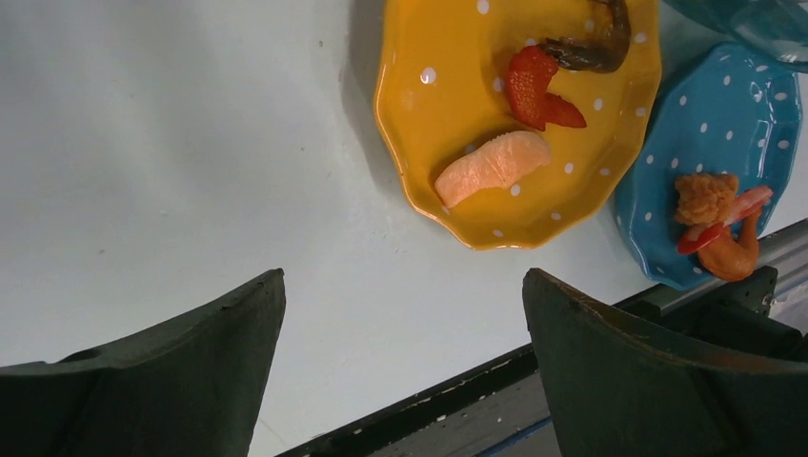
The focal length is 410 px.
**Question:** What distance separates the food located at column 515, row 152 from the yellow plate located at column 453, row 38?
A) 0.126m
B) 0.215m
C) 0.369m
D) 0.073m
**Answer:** D) 0.073m

